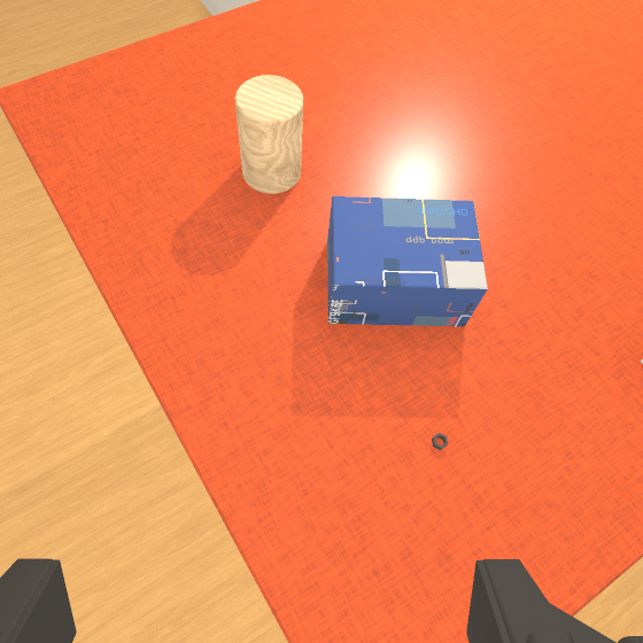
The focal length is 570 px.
how far ahead along the gripper direction is the cylinder
Tell me briefly.

Estimated 36.9 cm.

What is the lateral distance, with direction, from the gripper tips to pixel column 370, row 395? Tell me briefly.

Something like 4.4 cm right.

I need the distance from the fingertips to the box at column 403, row 262. Tell me briefly.

31.0 cm from the fingertips.

What's the lateral misalignment of the nut relative to the jaws? Answer in a sentence.

It's 9.3 cm right.

In this wrist-cam shot, is pixel column 589, row 508 right of the fingers? Return a boolean.

true

After going 18 cm forward, am I still short of the nut? Return a boolean.

true

How much do the fingers need to go left or right to get in line with pixel column 315, row 330? Tell me briefly.

About 0.4 cm right.

